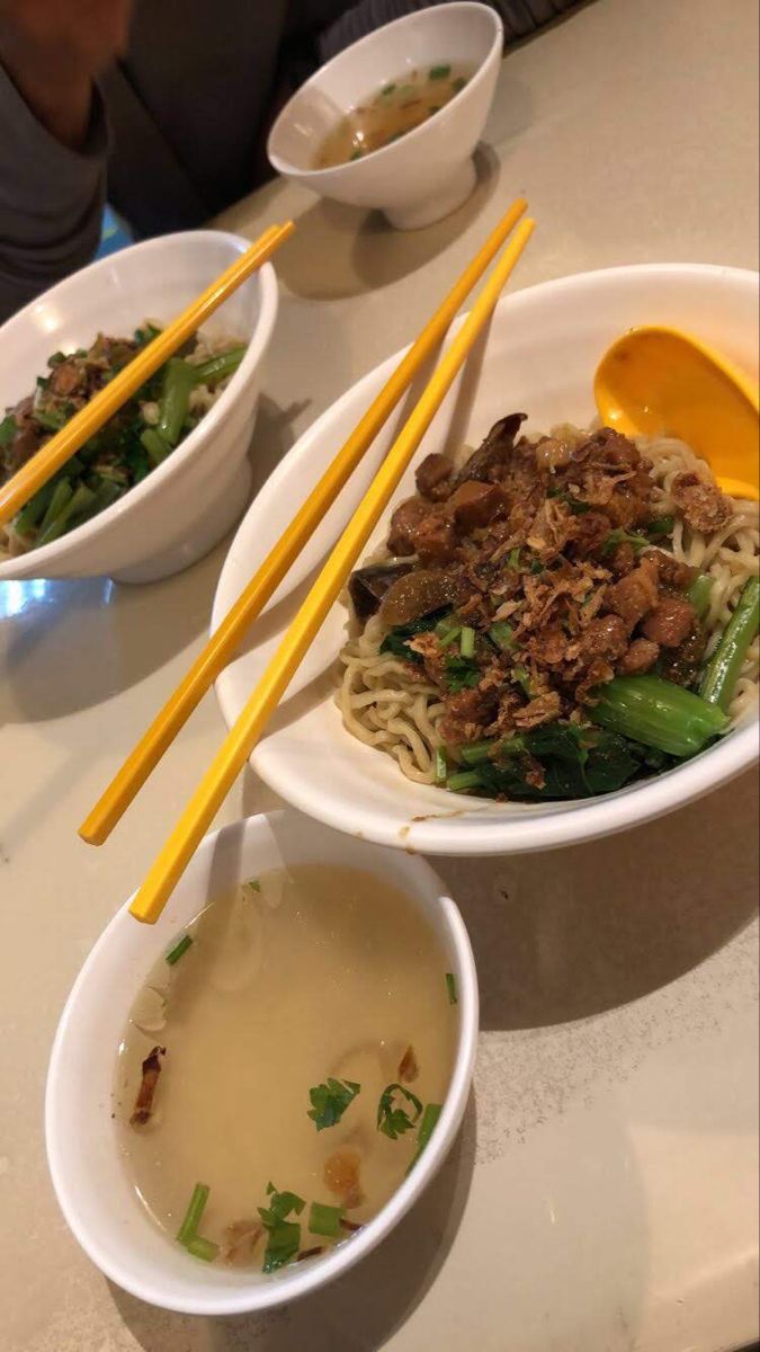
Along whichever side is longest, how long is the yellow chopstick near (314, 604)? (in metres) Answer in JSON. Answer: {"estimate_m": 0.219}
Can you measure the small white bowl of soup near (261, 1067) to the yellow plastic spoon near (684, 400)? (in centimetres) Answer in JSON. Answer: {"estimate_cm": 23.7}
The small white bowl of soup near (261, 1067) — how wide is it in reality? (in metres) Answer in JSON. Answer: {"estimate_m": 0.133}
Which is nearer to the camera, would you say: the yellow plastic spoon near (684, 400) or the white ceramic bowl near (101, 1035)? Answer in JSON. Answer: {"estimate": "white ceramic bowl"}
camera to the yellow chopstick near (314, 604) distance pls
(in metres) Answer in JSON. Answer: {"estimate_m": 0.325}
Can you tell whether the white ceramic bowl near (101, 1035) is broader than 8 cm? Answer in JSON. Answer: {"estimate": true}
